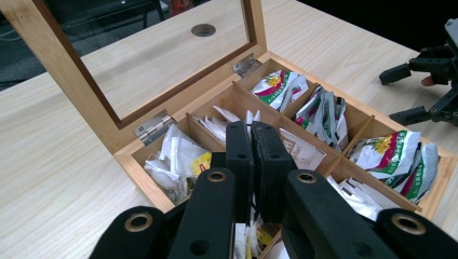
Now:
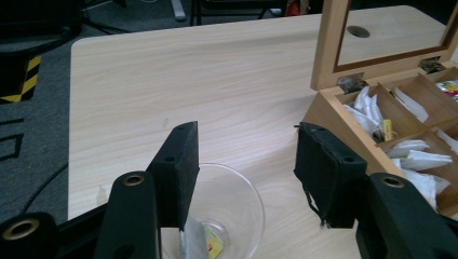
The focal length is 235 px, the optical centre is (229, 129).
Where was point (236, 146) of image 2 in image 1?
[60, 243]
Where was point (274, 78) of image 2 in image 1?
hidden
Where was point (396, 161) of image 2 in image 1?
hidden
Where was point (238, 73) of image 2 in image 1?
[63, 137]
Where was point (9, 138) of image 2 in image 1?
out of view
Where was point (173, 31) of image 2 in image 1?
out of view
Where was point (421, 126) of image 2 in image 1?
hidden
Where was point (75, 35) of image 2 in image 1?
out of view
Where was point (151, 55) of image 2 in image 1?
out of view
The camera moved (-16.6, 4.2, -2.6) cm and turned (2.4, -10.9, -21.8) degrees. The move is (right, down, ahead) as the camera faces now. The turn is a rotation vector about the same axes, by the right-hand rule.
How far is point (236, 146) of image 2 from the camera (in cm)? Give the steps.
Match in image 1: (60, 243)
Lens distortion: small
With the camera's turn undone = (60, 243) rotated by (-2.4, 10.9, 21.8) degrees = (90, 184)
Disparity in x = 90 − 236 = -146 px
Pixels from centre = 90 − 229 = -139 px
Depth = (focal length × move right − pixels from centre × move ahead) ÷ disparity = (235 × (-16.6) − (-139) × (-2.6)) ÷ (-146) = (-3901 − 361.4) ÷ (-146) = -4262.4 ÷ (-146) = 29.2 cm
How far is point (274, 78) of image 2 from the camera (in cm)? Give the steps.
Match in image 1: hidden, so can't triangulate
Depth by eye ≈ 37.8 cm
